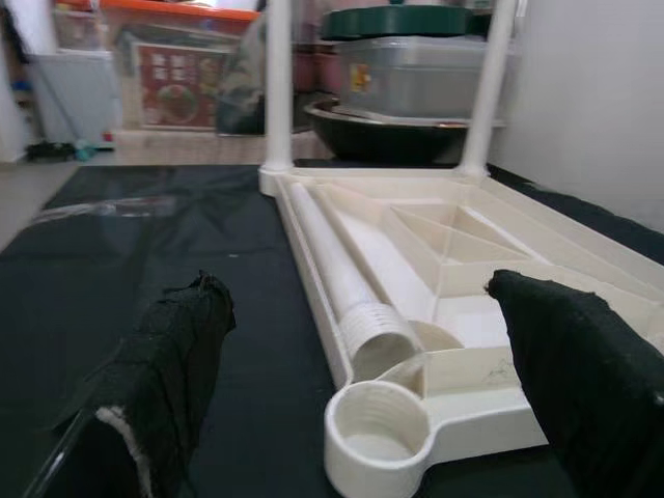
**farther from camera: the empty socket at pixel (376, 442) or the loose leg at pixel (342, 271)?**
the loose leg

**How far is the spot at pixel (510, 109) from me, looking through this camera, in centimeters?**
83.0 centimeters from the camera.

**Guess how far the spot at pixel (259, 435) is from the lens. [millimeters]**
244 millimeters.

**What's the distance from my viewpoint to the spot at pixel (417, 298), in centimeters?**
Close to 37.6 centimeters.

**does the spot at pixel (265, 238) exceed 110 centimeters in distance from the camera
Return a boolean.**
false

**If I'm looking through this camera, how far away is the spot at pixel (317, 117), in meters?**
About 0.869 meters.

